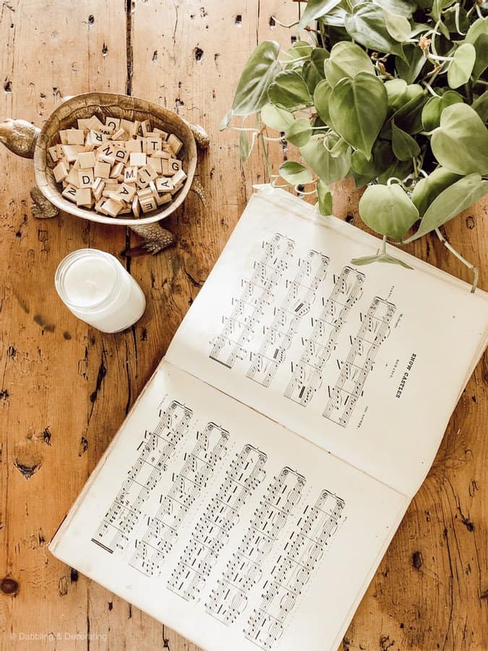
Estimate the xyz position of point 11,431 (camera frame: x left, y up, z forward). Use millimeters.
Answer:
(377, -172, 902)

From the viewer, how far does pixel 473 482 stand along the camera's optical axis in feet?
2.83

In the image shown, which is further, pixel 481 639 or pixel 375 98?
pixel 481 639

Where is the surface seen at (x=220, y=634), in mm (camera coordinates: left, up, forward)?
(34, -459, 825)

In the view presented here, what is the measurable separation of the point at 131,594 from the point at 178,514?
135 millimetres

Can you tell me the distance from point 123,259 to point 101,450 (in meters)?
0.31

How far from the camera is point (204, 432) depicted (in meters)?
0.86

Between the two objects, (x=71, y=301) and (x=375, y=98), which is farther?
(x=71, y=301)

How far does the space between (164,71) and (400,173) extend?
519 mm

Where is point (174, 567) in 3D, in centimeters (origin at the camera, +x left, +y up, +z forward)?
(10, -37, 84)

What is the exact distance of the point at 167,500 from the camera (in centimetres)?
85

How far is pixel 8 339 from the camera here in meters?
0.92

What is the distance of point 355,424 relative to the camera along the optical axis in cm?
84

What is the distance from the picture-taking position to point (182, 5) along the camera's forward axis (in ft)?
3.16

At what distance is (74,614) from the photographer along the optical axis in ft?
2.87

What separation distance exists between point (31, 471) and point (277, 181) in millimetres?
618

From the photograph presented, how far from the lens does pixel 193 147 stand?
86 cm

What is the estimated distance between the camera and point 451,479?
0.86 metres

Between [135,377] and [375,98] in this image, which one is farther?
[135,377]

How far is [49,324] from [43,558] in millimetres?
373

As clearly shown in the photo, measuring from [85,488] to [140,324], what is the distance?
269 mm
